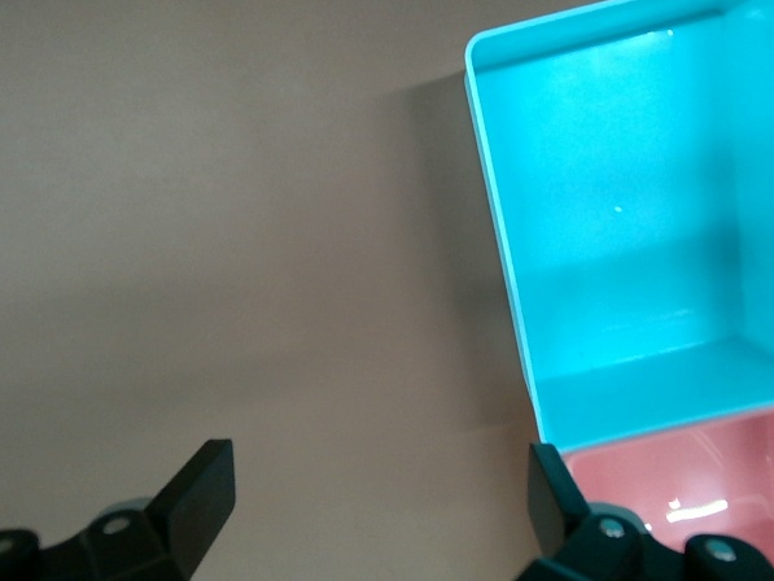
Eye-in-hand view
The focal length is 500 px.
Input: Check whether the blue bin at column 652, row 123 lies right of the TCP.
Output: yes
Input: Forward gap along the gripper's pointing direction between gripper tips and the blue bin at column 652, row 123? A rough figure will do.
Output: 29 centimetres along the approach axis.
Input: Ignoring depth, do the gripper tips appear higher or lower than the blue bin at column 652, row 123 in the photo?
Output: The gripper tips are lower in the photo.
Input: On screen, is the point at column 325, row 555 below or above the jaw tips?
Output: In the 2D image, the point at column 325, row 555 is below the jaw tips.
